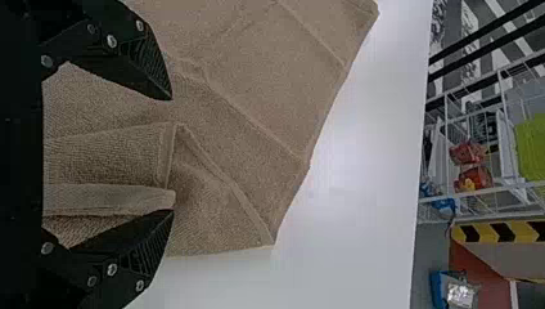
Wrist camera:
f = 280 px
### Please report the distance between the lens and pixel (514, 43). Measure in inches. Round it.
~190 in

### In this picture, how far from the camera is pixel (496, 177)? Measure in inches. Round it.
~61 in

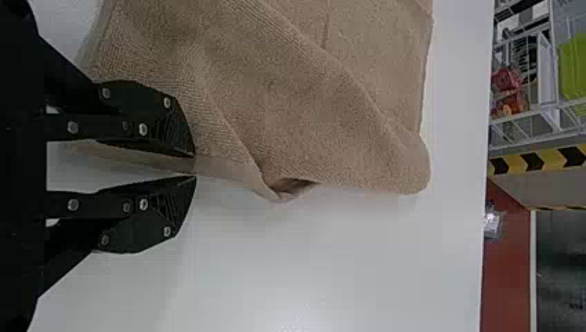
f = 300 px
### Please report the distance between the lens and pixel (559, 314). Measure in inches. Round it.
~98 in

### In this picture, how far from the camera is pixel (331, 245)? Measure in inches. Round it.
~11 in

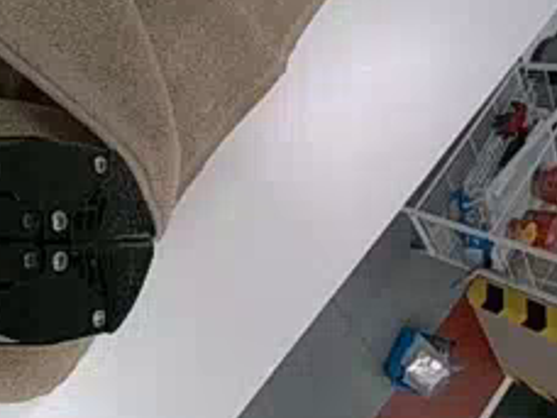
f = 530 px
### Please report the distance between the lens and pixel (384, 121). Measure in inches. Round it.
~18 in

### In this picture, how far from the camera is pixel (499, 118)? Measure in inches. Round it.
~71 in

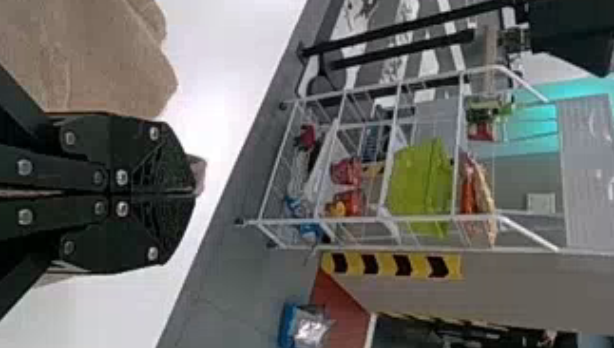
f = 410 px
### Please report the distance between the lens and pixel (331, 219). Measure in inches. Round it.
~63 in

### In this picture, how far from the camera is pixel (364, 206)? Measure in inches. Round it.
~71 in

